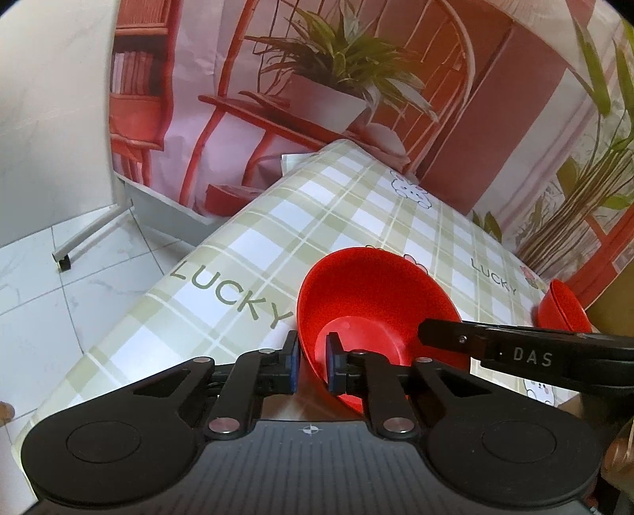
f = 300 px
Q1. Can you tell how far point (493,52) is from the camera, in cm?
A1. about 29.5 centimeters

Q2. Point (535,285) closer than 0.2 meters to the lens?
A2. nope

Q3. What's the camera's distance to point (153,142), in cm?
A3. about 59.1 centimeters

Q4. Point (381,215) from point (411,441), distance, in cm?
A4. about 31.8 centimeters

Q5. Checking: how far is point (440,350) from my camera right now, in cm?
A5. about 17.6 centimeters

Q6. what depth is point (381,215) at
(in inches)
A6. about 13.7 inches

